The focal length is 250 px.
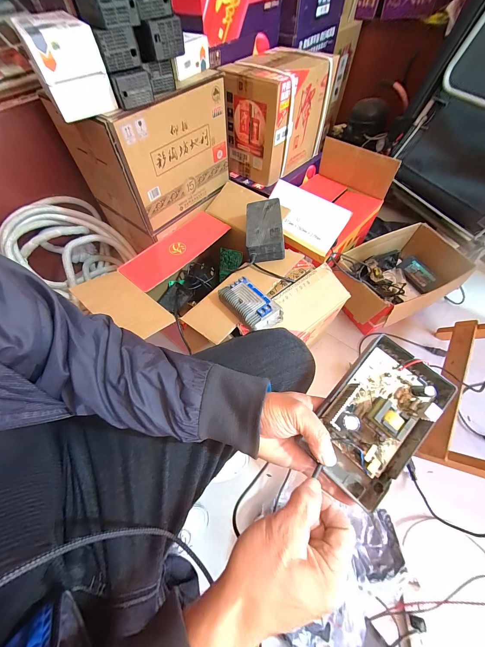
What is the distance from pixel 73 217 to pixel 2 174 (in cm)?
20.7

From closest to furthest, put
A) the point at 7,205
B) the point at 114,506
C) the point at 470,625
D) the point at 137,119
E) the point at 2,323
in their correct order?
the point at 2,323 < the point at 114,506 < the point at 137,119 < the point at 470,625 < the point at 7,205

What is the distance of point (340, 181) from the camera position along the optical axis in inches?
35.79

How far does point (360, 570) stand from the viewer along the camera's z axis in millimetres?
596

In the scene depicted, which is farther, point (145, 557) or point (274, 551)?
point (145, 557)

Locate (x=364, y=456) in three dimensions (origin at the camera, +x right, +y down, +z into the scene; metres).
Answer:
(0.126, 0.137, 0.277)

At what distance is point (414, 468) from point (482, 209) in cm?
84.0

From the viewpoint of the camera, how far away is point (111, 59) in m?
0.45

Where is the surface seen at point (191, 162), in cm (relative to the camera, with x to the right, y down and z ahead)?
(-15.8, -49.6, 71.7)

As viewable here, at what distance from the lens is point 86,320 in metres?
0.29

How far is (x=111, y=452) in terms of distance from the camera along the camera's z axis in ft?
1.07

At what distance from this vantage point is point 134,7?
0.41 metres

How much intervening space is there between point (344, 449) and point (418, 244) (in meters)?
0.98

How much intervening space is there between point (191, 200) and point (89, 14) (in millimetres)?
437

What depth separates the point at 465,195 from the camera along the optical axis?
2.776 ft

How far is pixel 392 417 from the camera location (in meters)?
0.28

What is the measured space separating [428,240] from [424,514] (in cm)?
86.9

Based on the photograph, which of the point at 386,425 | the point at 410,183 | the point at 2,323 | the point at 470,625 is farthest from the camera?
the point at 410,183

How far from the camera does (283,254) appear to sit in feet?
2.27

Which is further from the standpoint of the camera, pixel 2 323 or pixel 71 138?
pixel 71 138

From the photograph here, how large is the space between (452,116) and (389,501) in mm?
1217

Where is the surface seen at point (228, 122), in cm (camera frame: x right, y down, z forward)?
(-5.1, -66.0, 76.3)

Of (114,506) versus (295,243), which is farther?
(295,243)
